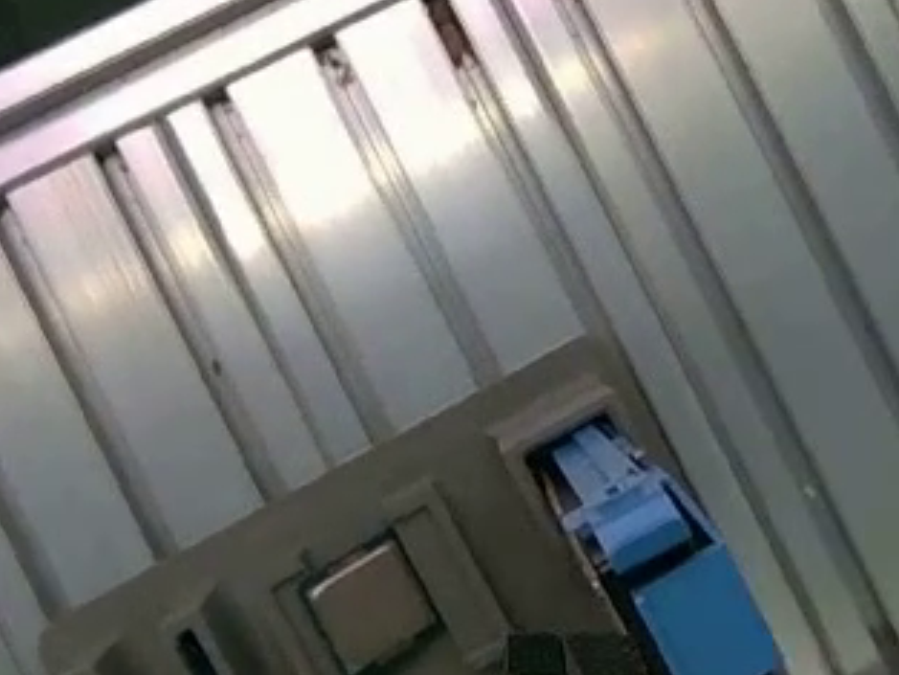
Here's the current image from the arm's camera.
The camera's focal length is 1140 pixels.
<question>Suppose the disk is moved to where the chip @ <360, 604> now sits. Which way does it go in the image, left or right?
a. right b. left</question>
<answer>b.</answer>
<question>If a cloth is pulled across the picture starting from the left edge, which gets covered first: the disk or the chip @ <360, 604>?
a. the disk b. the chip</question>
<answer>b.</answer>
<question>Rebuilding this photo as paper cutout layers, should the disk be placed behind the chip @ <360, 604>?
a. yes b. no</question>
<answer>b.</answer>
